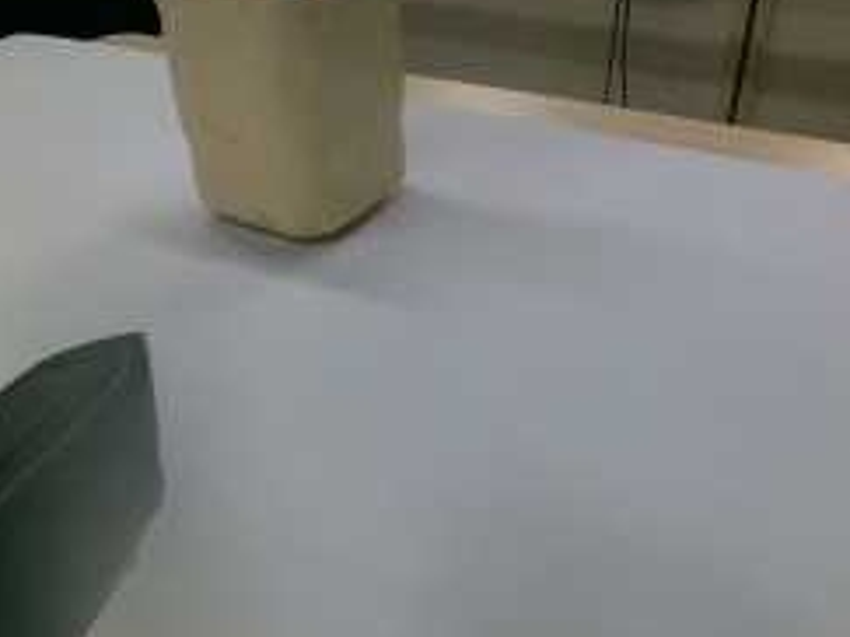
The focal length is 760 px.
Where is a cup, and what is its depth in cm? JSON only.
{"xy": [288, 85], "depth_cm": 29.0}
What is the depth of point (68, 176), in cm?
40.5
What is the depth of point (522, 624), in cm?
18.5
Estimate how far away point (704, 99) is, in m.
1.479
